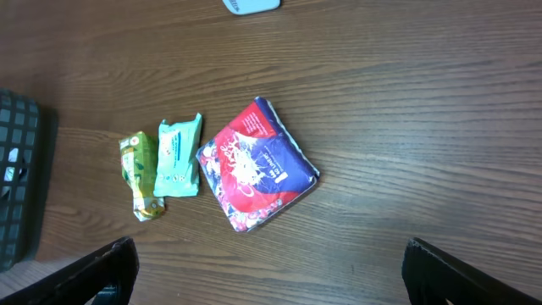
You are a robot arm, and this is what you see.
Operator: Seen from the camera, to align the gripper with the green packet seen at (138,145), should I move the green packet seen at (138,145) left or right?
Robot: Right.
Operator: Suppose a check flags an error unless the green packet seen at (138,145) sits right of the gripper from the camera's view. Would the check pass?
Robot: No.
